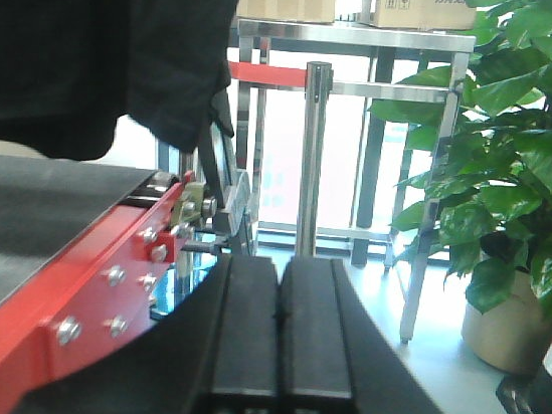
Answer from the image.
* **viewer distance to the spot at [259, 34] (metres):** 1.306
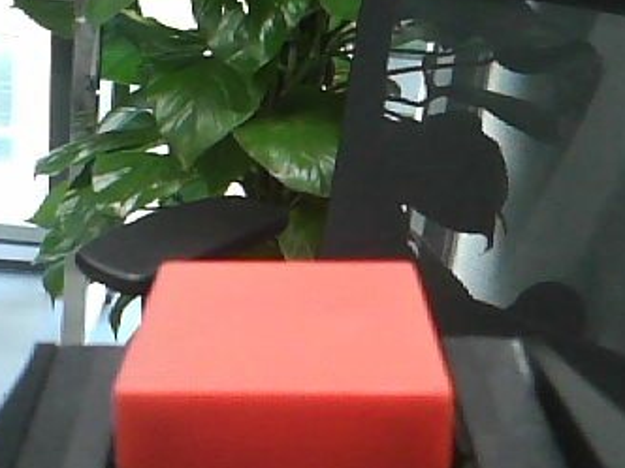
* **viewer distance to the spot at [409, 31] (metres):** 0.886
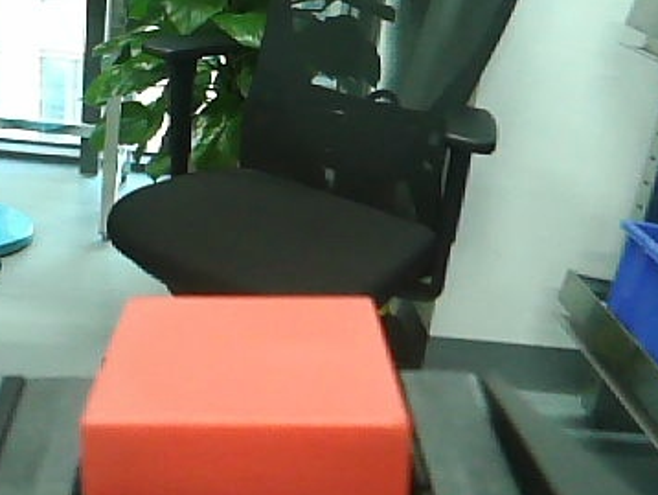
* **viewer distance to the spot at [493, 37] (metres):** 1.690
